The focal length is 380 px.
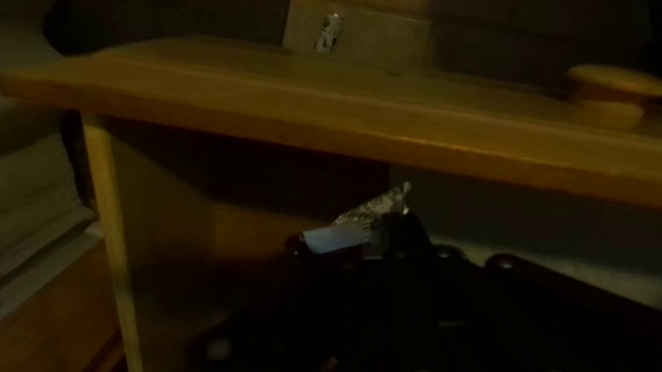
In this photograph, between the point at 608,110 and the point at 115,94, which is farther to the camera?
the point at 608,110

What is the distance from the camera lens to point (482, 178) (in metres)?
0.141

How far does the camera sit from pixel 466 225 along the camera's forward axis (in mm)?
281

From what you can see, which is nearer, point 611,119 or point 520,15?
point 611,119

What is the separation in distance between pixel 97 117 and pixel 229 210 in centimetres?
16.5

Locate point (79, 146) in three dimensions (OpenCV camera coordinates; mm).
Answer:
(-669, -109, 1002)

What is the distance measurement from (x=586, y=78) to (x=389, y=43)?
686 mm

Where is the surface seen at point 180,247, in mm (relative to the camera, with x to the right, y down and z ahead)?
(-112, 44, 279)

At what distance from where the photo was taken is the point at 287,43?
844 millimetres

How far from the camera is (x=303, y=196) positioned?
0.308 metres

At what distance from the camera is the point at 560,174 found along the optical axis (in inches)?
5.33

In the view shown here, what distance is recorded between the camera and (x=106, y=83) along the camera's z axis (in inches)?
5.81

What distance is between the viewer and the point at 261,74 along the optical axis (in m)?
0.171

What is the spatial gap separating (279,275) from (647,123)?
0.941ft

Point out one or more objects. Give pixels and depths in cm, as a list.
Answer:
- brown packet (360, 219): 16.5 cm
- round knob (613, 96): 18.5 cm

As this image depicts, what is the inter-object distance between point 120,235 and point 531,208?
10.45 inches

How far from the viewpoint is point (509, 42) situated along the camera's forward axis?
79.5 centimetres

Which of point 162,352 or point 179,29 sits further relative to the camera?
point 179,29
